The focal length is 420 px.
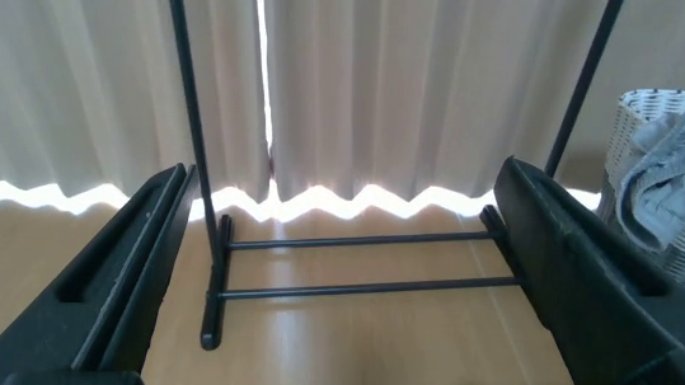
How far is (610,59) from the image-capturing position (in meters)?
1.02

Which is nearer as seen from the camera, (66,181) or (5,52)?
(5,52)

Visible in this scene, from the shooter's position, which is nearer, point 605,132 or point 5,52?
point 5,52

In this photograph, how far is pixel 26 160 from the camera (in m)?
1.13

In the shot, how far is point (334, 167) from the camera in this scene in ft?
3.81

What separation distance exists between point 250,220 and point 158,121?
36.7 centimetres

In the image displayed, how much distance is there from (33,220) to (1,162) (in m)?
0.20

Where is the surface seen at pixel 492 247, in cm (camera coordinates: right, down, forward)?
(38.8, 14.3, 111.0)

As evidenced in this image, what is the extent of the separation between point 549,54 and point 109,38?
1.03 meters

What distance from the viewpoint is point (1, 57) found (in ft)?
3.11

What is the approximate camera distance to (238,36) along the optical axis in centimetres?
94.2

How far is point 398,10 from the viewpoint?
93.6cm

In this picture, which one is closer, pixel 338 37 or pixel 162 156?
pixel 338 37

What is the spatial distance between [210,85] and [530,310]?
93.3 centimetres

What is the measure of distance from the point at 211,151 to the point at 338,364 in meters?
0.66

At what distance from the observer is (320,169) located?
1185 mm

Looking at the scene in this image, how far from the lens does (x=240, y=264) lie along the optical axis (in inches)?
40.23

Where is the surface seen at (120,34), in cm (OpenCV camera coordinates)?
(-52.5, -37.2, 93.3)

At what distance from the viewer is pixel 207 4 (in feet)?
3.05

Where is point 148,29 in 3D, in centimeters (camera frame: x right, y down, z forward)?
(-45.1, -37.7, 92.1)

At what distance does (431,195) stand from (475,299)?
363 mm
